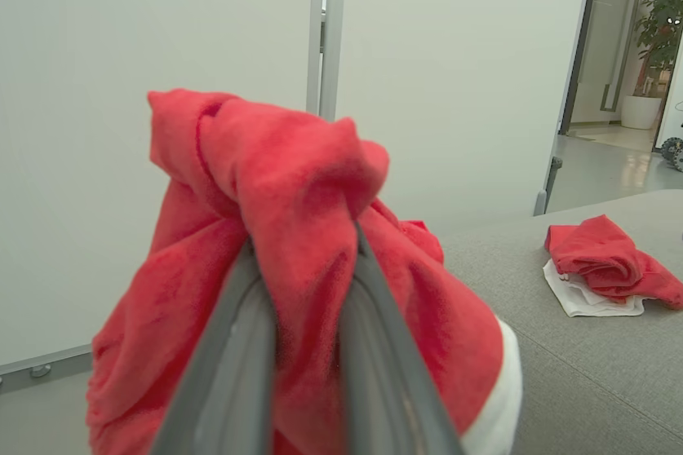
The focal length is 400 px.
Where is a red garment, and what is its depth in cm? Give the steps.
Pixel: (592, 249)
Endpoints: (596, 292), (635, 248)
Apparent size = √((635 − 596)² + (292 − 248)²) = 59 px
Physical size ≈ 7.4 cm
Depth = focal length × physical size ÷ apparent size = 400 × 7.4 ÷ 59 = 50.2 cm
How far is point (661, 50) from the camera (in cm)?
381.3
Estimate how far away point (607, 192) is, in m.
2.504
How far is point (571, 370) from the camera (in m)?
0.451
